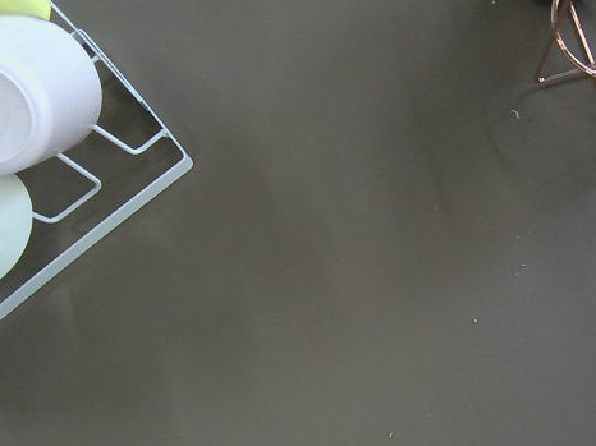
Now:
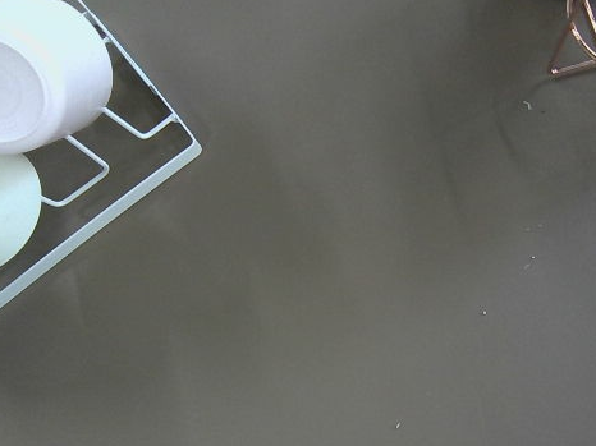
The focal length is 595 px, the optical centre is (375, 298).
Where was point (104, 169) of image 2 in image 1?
[96, 185]
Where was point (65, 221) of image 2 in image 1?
[58, 237]
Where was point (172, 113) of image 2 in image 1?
[162, 128]
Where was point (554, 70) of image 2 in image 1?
[541, 79]
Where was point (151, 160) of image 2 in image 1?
[143, 175]
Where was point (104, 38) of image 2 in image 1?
[93, 57]
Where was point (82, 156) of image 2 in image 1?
[74, 173]
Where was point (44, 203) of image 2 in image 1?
[36, 220]
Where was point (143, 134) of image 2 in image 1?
[134, 150]
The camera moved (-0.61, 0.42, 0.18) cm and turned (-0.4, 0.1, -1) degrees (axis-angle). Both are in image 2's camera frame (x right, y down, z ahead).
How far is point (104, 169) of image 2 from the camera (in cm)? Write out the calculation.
Match in image 1: (96, 185)
Lens distortion: small
Corrected for the turn = (96, 185) rotated by (0.4, -0.1, 1) degrees = (96, 176)
Shift in x = 96 - 104 = -8 px, too small to triangulate
Estimated depth ~ 40.6 cm
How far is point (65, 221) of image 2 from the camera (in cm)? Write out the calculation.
Match in image 1: (58, 237)
Lens distortion: small
Corrected for the turn = (58, 237) rotated by (0.4, -0.1, 1) degrees = (58, 227)
Shift in x = 58 - 65 = -7 px, too small to triangulate
Estimated depth ~ 40.8 cm
